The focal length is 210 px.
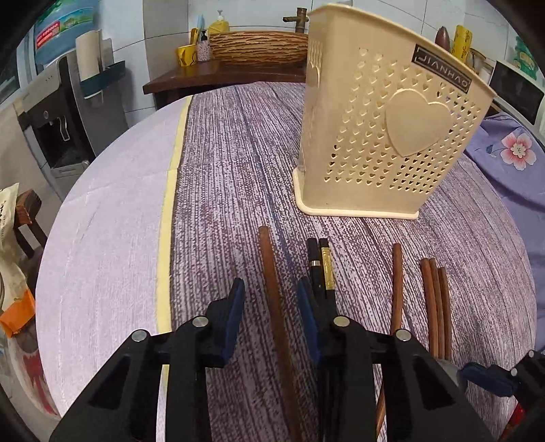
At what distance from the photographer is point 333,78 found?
8.3cm

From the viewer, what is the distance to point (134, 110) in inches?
24.39

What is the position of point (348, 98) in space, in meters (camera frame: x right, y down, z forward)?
(0.041, -0.071, 0.092)

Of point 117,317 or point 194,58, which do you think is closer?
point 117,317

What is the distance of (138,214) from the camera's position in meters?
0.164

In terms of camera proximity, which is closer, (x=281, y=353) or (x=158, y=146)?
(x=281, y=353)

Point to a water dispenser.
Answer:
[58,119]

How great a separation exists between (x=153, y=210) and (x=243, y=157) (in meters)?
0.109

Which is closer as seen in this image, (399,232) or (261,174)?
(399,232)

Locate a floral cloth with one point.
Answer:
(511, 153)

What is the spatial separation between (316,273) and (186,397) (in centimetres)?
11.1

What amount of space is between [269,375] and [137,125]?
1.272 feet

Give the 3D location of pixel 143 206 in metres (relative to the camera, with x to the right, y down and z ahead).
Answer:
(-0.121, -0.021, 0.169)

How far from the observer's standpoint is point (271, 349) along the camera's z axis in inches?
4.37

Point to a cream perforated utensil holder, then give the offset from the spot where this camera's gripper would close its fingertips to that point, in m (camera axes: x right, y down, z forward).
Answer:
[385, 136], offset (0.072, -0.094, -0.021)

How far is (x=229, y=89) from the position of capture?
0.338 metres

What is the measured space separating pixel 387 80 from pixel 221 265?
0.515ft

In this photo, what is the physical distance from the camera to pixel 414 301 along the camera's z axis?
0.130m

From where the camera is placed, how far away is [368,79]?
0.080 meters

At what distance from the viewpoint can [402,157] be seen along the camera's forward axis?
12.2cm
